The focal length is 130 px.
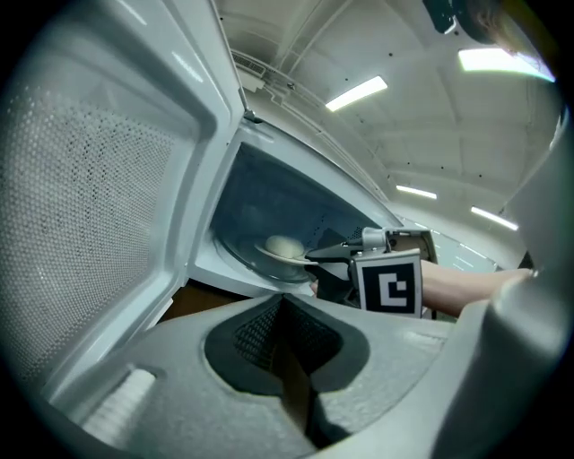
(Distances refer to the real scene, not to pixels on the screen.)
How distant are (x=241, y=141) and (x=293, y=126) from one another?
364.6cm

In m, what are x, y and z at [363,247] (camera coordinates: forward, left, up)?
(0.149, -0.094, -0.024)

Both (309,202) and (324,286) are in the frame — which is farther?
(309,202)

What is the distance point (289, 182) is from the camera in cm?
41.5

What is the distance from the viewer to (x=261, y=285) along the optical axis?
0.681 ft

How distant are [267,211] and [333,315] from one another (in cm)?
39.3

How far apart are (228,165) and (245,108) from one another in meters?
0.065

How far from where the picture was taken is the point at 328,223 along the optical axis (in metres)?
0.408

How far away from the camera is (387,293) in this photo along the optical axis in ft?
0.290

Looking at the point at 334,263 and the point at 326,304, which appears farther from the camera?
the point at 334,263

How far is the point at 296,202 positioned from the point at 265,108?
3.498 metres

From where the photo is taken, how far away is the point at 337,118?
8.818 feet

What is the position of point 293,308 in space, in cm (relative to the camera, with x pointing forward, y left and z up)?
(8.9, -0.6, -5.8)

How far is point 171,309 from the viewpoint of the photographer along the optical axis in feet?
0.444

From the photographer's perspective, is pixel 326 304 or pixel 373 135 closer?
pixel 326 304

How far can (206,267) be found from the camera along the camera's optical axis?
17.9 centimetres

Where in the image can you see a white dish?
(282,256)

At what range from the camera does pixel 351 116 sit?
269.1 cm
